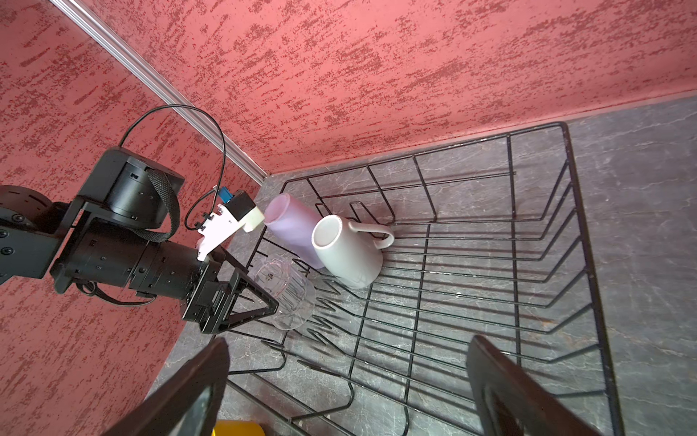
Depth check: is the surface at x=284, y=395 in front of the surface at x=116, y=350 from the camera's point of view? yep
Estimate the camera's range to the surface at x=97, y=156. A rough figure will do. about 22 in
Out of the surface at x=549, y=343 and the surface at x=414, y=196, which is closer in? the surface at x=549, y=343
